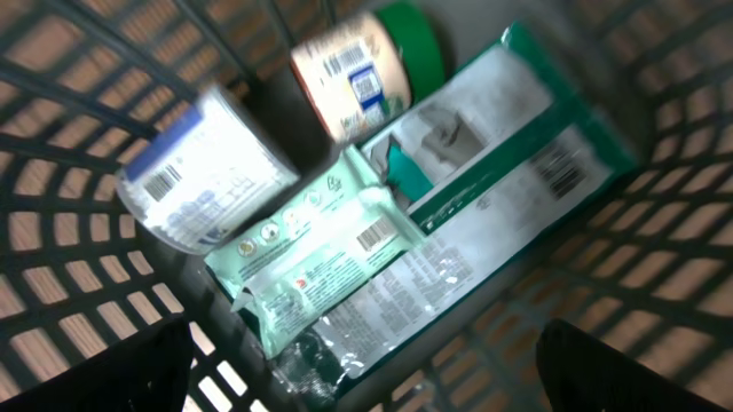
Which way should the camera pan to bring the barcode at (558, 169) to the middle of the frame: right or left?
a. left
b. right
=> b. right
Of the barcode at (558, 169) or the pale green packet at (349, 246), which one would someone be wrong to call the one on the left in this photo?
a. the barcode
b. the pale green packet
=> a. the barcode
